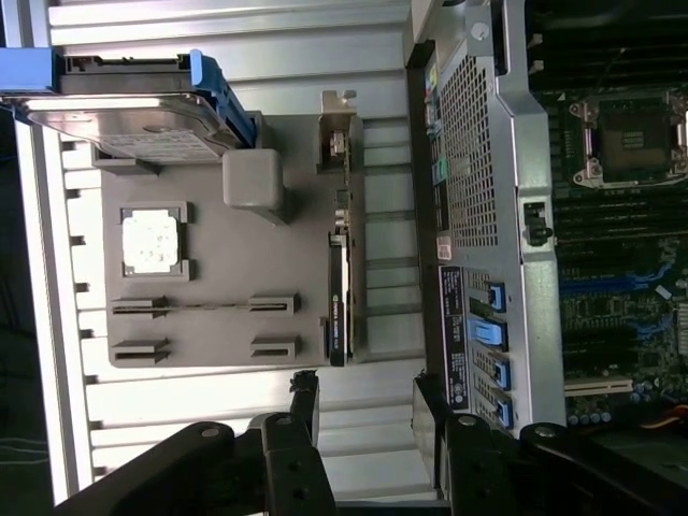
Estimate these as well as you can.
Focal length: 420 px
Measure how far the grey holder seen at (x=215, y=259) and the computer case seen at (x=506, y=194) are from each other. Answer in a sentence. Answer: The Euclidean distance from the grey holder seen at (x=215, y=259) to the computer case seen at (x=506, y=194) measures 24 centimeters.
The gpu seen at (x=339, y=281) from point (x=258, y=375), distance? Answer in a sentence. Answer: From the gpu seen at (x=339, y=281) to point (x=258, y=375) it is 14 centimeters.
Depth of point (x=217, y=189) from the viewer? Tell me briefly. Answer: Point (x=217, y=189) has a depth from the camera of 35 centimeters.
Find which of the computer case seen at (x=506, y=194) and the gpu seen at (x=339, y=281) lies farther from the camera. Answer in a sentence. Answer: Of the computer case seen at (x=506, y=194) and the gpu seen at (x=339, y=281), the more remote from the camera is the gpu.
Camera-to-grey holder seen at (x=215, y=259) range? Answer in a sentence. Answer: In this image, the depth of the grey holder seen at (x=215, y=259) is roughly 35 centimeters.
